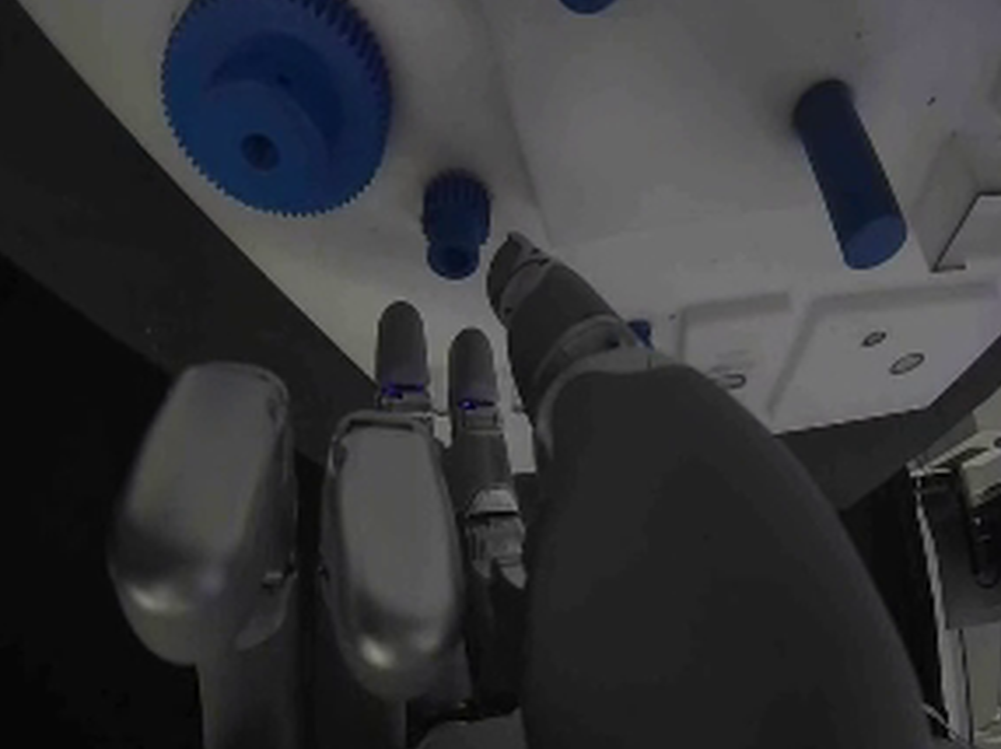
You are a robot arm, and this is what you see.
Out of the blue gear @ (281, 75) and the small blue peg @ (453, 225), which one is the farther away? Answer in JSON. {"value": "small blue peg"}
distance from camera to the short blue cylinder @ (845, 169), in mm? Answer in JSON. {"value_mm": 90}
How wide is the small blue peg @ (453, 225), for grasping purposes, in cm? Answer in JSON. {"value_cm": 2.0}
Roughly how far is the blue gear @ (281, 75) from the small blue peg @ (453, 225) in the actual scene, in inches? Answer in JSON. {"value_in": 2.3}
